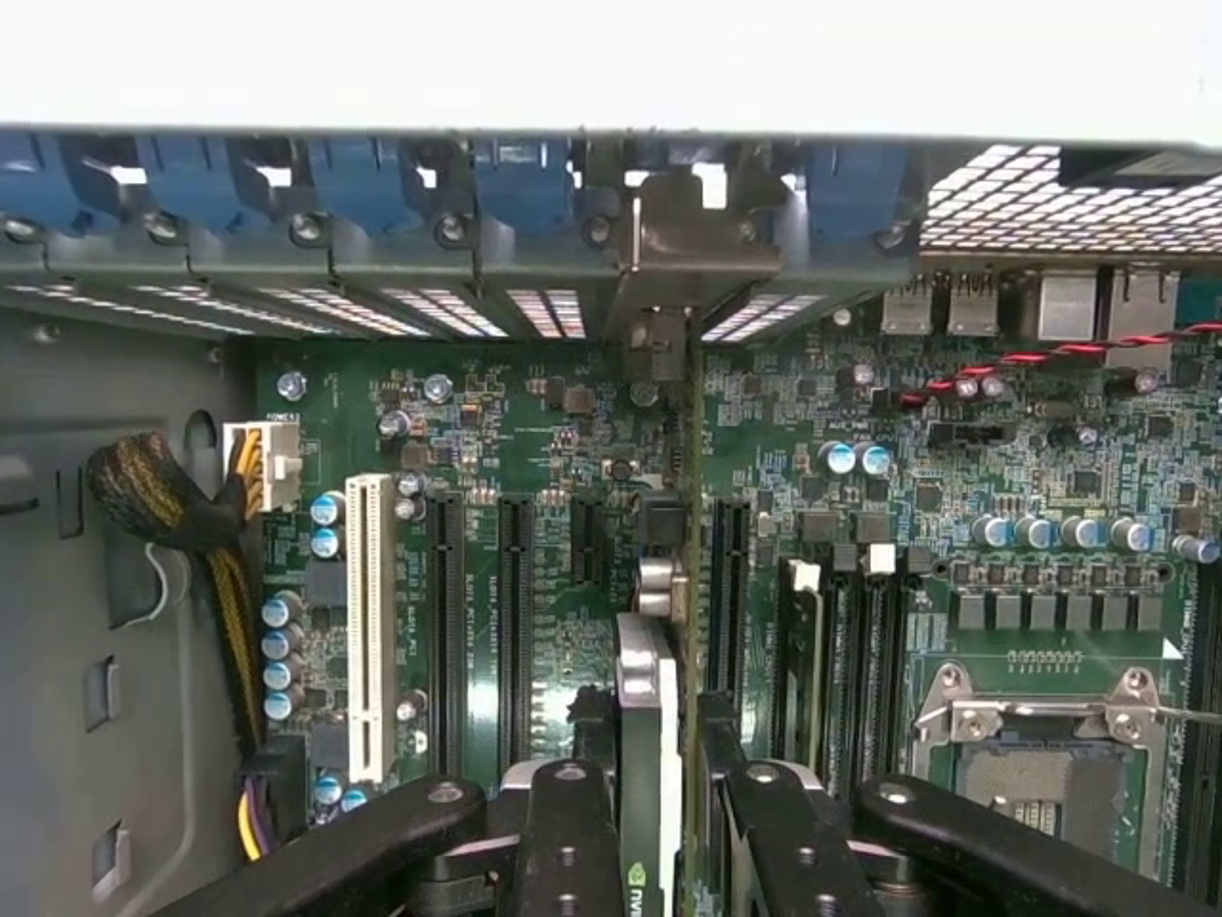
1. Would you mind estimating how wide the white socket at <373, 633> is in cm?
1.3
2. Determine the length of the white socket at <373, 633>. I need it in cm.
8.7
3. How far back from the lens is the green motherboard in cm?
21.7
